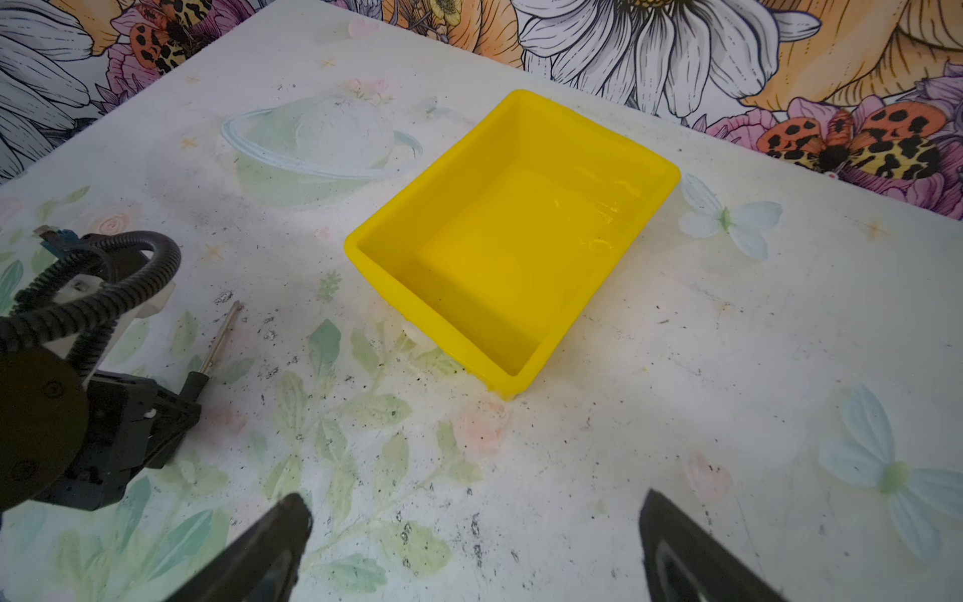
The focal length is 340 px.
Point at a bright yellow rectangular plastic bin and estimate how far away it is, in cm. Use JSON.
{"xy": [493, 247], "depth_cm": 34.0}
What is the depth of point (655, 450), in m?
0.264
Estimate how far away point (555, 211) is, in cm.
35.4
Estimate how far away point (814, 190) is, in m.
0.364
